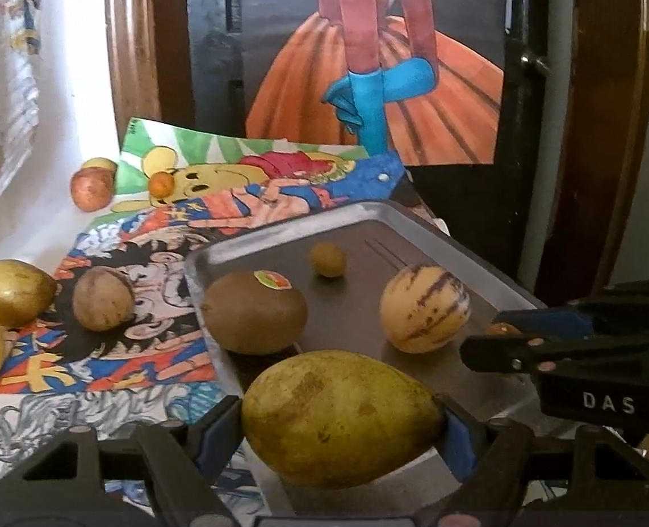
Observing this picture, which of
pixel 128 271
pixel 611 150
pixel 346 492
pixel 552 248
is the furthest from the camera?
pixel 552 248

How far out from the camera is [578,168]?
83.4 centimetres

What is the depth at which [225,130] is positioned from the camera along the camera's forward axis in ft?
2.721

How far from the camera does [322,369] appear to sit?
131 mm

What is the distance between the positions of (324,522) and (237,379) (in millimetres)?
172

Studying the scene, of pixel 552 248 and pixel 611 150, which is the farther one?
pixel 552 248

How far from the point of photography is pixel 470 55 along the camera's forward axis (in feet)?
2.799

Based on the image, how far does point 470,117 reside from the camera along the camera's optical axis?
929 millimetres

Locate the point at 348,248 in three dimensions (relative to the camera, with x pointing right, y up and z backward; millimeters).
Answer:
(21, 13, -365)

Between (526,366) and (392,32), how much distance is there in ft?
2.745

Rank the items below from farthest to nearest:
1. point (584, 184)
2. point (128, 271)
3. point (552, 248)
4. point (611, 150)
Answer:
point (552, 248)
point (584, 184)
point (611, 150)
point (128, 271)

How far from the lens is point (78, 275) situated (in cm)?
35.1

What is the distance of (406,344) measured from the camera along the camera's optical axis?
23.1cm

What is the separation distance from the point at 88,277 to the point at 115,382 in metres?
0.084

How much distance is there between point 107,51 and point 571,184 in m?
0.988

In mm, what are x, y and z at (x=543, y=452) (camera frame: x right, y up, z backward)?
(51, -43, -81)

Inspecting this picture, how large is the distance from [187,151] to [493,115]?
72.9 cm

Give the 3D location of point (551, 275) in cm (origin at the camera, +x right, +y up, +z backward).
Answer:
(59.5, -2.3, -99.4)

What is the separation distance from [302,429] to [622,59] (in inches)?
35.93

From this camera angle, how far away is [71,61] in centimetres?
51.1

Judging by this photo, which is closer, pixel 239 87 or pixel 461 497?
pixel 461 497

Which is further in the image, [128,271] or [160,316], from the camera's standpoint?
[128,271]

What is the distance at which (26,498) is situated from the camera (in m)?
0.053
